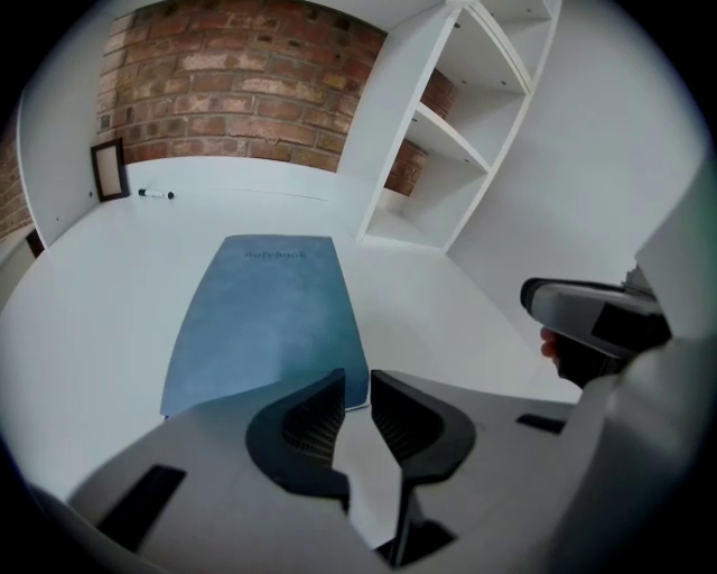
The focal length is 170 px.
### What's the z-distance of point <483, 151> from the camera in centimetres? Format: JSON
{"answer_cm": 30.6}

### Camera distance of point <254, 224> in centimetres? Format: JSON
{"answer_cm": 24.9}

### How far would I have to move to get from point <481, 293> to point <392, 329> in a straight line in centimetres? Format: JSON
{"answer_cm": 33.6}

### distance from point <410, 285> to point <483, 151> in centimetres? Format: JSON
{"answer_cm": 41.3}

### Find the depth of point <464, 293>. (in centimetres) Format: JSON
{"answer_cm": 34.5}

